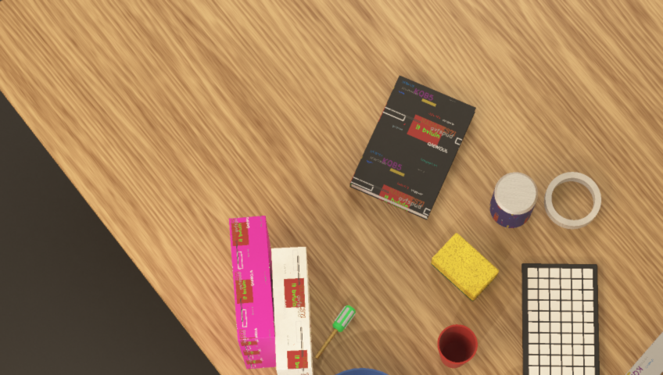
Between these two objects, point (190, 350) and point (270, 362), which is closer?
point (270, 362)

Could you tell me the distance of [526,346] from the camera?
10.479 feet

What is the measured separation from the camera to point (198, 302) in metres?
3.229

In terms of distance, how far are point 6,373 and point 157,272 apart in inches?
28.23

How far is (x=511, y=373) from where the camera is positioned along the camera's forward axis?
3.197 m

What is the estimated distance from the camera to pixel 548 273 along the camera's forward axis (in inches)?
126.99

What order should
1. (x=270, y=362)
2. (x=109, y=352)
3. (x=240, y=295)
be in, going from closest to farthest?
(x=240, y=295) < (x=270, y=362) < (x=109, y=352)

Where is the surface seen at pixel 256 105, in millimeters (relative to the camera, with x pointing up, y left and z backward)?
(146, 132, -3318)

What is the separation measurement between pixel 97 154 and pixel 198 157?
7.00 inches

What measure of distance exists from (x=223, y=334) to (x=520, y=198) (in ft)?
1.832

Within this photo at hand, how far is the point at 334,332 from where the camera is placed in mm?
3201

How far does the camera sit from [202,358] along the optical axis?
150.53 inches

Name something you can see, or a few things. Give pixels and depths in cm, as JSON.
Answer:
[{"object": "can", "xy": [513, 200], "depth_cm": 315.9}, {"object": "sponge", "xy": [464, 266], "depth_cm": 320.3}]

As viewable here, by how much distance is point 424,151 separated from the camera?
3.267m

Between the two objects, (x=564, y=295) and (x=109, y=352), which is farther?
(x=109, y=352)

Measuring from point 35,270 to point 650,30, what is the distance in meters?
1.370

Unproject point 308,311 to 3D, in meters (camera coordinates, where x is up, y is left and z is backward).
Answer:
(-0.194, 0.036, -2.928)

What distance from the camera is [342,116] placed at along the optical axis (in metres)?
3.312
